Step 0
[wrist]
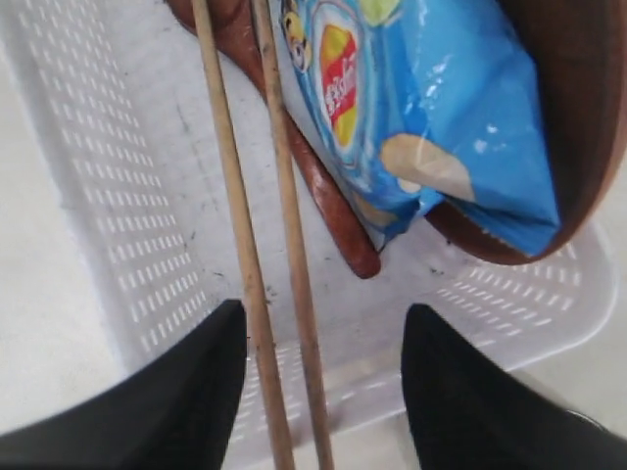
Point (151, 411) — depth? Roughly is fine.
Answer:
68 millimeters
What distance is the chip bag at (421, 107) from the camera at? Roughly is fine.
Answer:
120 millimeters
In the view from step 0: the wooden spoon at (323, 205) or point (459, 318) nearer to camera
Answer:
Point (459, 318)
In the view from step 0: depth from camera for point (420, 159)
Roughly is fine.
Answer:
126 millimeters
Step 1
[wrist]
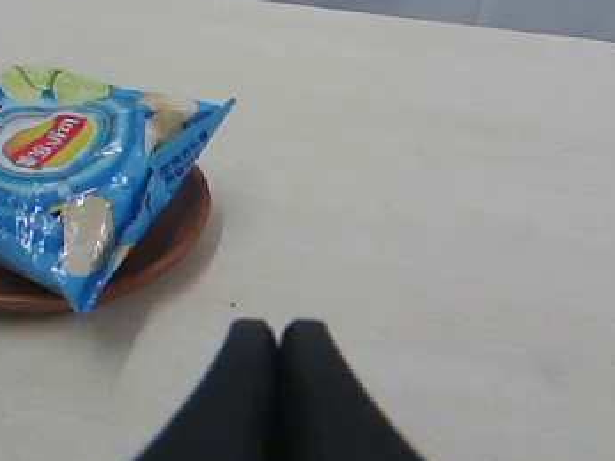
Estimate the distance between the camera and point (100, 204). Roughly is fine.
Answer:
371 millimeters
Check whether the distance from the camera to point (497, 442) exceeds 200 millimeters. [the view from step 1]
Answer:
Yes
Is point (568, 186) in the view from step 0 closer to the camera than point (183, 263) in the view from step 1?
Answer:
Yes
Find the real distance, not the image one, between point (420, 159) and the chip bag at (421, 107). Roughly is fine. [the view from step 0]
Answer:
13 millimeters
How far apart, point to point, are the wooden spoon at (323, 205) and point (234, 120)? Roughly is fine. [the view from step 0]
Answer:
63 millimeters
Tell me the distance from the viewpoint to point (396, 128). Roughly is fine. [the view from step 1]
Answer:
558 millimeters
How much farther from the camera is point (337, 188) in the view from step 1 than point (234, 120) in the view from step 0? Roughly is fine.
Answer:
257 millimeters
